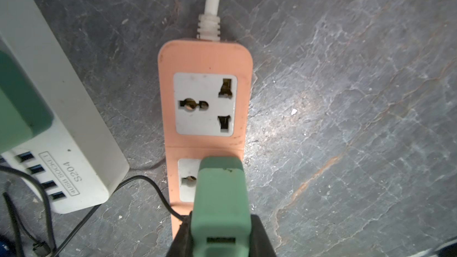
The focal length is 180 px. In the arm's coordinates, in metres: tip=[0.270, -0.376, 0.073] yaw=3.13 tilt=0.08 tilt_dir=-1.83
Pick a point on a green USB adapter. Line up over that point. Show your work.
Green USB adapter: at (221, 195)
Where the gripper would land: (220, 231)
Gap right in the image ~ 0.001 m
Gap up in the image ~ 0.020 m
Image right, in the arm's axes = (cos(yaw), sin(yaw)) = (cos(3.13), sin(3.13)) = (-1.000, 0.012)
Image up, in the arm's axes = (-sin(yaw), cos(yaw)) = (-0.012, -1.000)
Move = gap right * image right + gap up * image up = 0.001 * (-1.000, 0.012) + 0.020 * (-0.012, -1.000) = (-0.001, -0.020) m
Target = tip + move = (0.270, -0.376) + (-0.001, -0.020) = (0.269, -0.396) m
Length of the move = sqrt((-0.001)**2 + (-0.020)**2) = 0.02002 m
Lined up before the move (within 0.02 m)? 0.02002 >= 0.02, so no
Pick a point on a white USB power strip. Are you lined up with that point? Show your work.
White USB power strip: at (74, 148)
Where the gripper would land: (220, 231)
Gap right in the image ~ -0.086 m
Gap up in the image ~ 0.030 m
Image right, in the arm's axes = (cos(yaw), sin(yaw)) = (cos(3.13), sin(3.13)) = (-1.000, 0.012)
Image up, in the arm's axes = (-sin(yaw), cos(yaw)) = (-0.012, -1.000)
Move = gap right * image right + gap up * image up = -0.086 * (-1.000, 0.012) + 0.030 * (-0.012, -1.000) = (0.086, -0.031) m
Target = tip + move = (0.270, -0.376) + (0.086, -0.031) = (0.356, -0.407) m
Length of the move = sqrt(0.086**2 + (-0.031)**2) = 0.091 m
Lined up (within 0.02 m)? 0.091 >= 0.02, so no
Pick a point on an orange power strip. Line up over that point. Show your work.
Orange power strip: at (205, 57)
Where the gripper would land: (220, 231)
Gap right in the image ~ -0.007 m
Gap up in the image ~ 0.078 m
Image right, in the arm's axes = (cos(yaw), sin(yaw)) = (cos(3.13), sin(3.13)) = (-1.000, 0.012)
Image up, in the arm's axes = (-sin(yaw), cos(yaw)) = (-0.012, -1.000)
Move = gap right * image right + gap up * image up = -0.007 * (-1.000, 0.012) + 0.078 * (-0.012, -1.000) = (0.006, -0.078) m
Target = tip + move = (0.270, -0.376) + (0.006, -0.078) = (0.276, -0.454) m
Length of the move = sqrt(0.006**2 + (-0.078)**2) = 0.078 m
Lined up before the move (within 0.02 m)? 0.078 >= 0.02, so no
